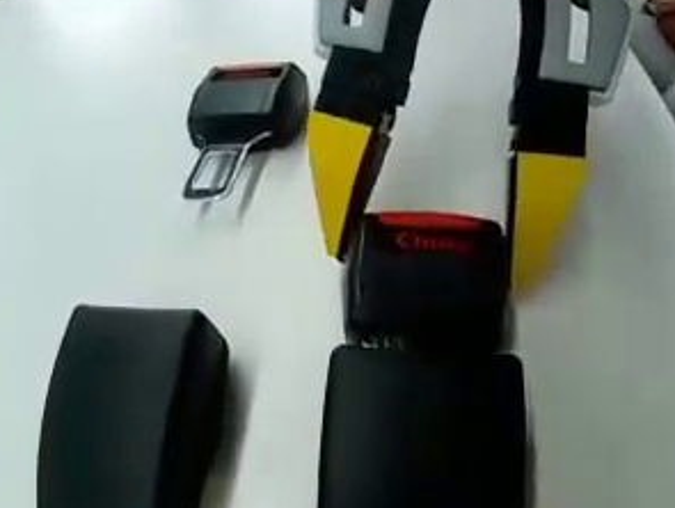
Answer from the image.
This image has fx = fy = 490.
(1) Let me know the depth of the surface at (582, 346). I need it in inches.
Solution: about 5.8 inches
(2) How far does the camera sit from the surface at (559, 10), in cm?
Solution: about 12.5 centimetres
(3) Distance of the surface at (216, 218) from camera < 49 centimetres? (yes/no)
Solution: yes
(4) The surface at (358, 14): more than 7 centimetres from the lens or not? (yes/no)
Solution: yes
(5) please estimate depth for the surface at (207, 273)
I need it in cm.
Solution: about 18.0 centimetres
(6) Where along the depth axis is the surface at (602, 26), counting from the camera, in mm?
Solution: about 121 millimetres
